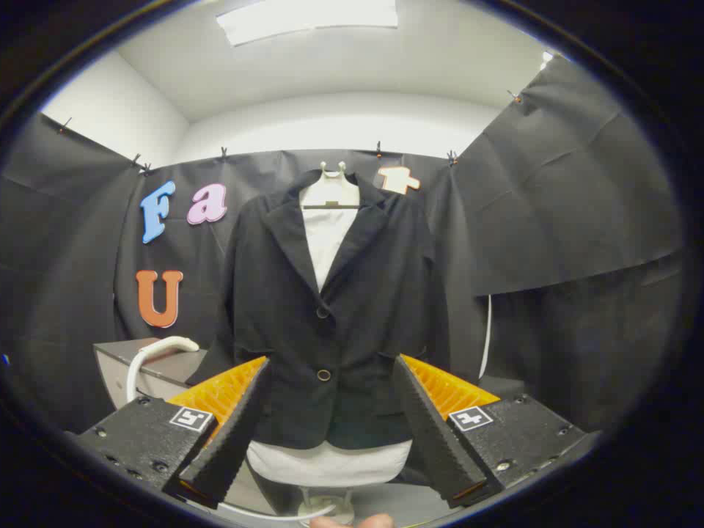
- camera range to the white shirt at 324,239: 44.7 centimetres.
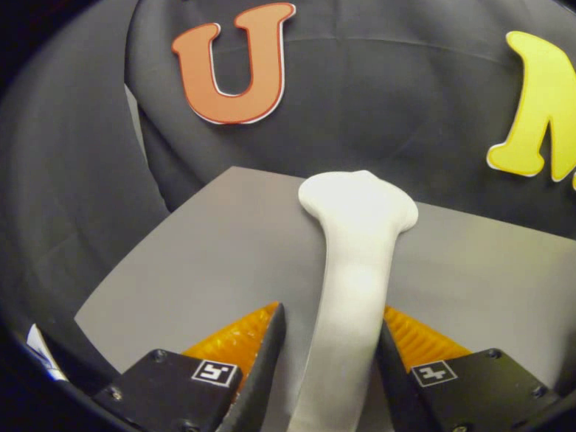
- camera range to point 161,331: 12.0 centimetres.
